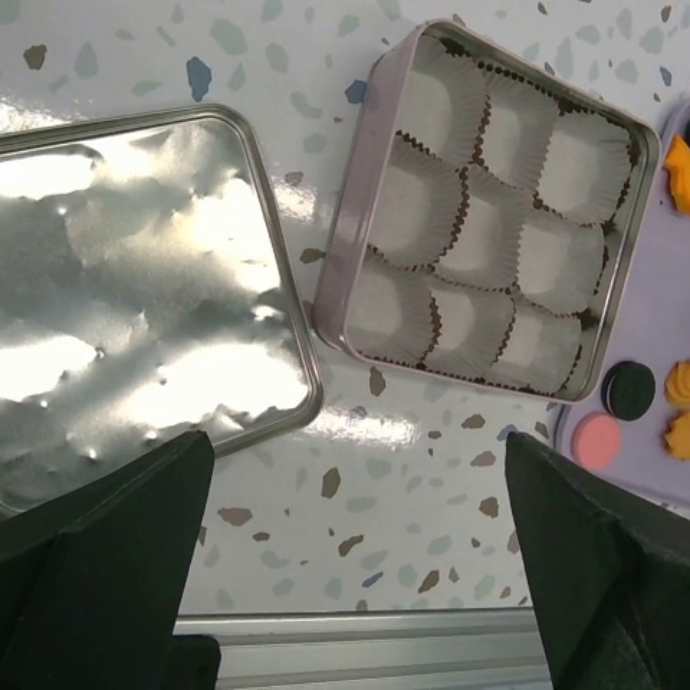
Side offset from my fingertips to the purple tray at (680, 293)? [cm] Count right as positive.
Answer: 24.8
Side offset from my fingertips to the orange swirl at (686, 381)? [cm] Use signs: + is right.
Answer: 25.5
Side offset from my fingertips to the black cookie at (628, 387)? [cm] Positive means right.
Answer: 19.7
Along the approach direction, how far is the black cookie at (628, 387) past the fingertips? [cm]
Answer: 18.5
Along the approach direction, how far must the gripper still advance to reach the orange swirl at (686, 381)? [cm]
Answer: 20.3
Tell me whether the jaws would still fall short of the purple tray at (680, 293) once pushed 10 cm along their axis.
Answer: yes
